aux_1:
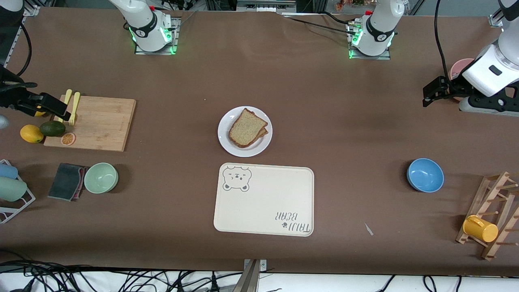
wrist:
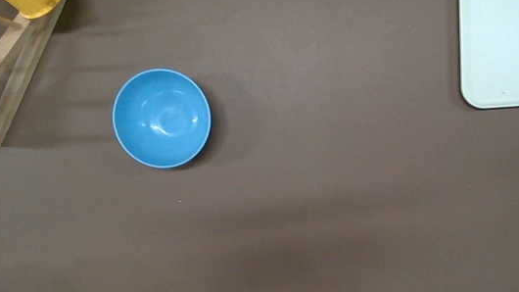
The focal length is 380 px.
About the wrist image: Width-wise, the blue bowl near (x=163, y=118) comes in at 13.3 cm.
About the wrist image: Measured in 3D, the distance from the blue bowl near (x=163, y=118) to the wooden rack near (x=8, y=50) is 21.5 cm.
